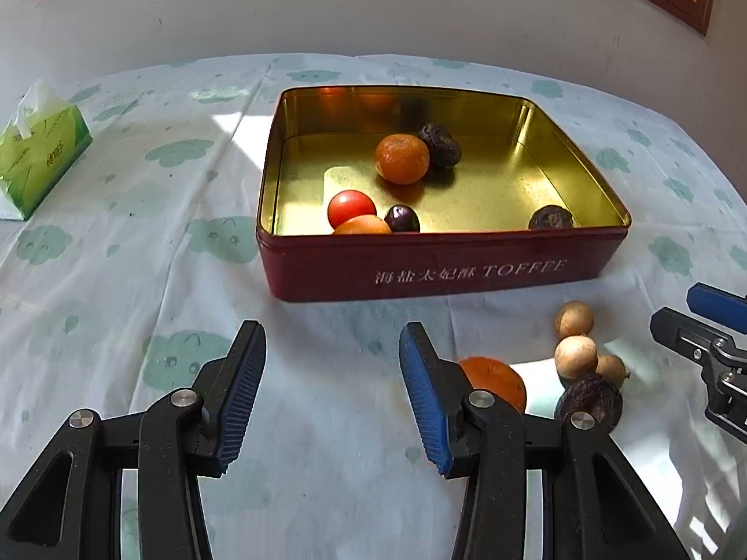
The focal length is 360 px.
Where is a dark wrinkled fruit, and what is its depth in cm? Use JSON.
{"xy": [439, 145], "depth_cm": 26.4}
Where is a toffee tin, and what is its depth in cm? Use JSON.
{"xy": [439, 264], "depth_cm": 17.7}
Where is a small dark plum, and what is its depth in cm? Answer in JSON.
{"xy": [401, 219], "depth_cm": 21.1}
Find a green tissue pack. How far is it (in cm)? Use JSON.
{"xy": [31, 157], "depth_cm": 24.7}
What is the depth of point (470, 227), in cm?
23.7
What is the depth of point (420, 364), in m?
0.095
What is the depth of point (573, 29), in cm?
48.1
